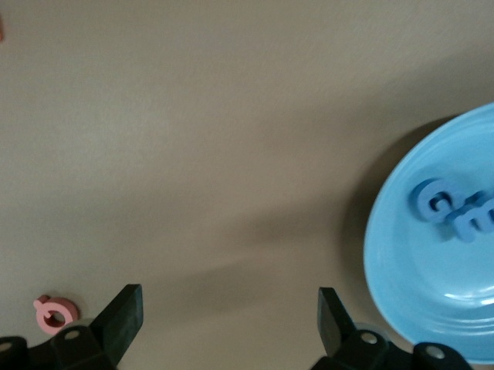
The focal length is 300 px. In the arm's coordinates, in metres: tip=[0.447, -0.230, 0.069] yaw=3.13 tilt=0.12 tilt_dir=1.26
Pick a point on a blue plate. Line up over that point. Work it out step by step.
Blue plate: at (429, 277)
Where the gripper would land: (239, 246)
Offset right in the image ≈ 0.151 m
Offset up in the image ≈ -0.026 m
Image right, in the arm's axes = (cos(yaw), sin(yaw)) = (cos(3.13), sin(3.13)) = (-1.000, 0.012)
Image up, in the arm's axes = (-sin(yaw), cos(yaw)) = (-0.012, -1.000)
Move = offset right × image right + offset up × image up = 0.151 × (-1.000, 0.012) + (-0.026) × (-0.012, -1.000) = (-0.151, 0.028) m
New position = tip + move = (0.447, -0.230) + (-0.151, 0.028) = (0.296, -0.202) m
Distance to move = √((-0.151)² + 0.028²) = 0.154 m
Already lined up (within 0.02 m)? 0.154 ≥ 0.02, so no
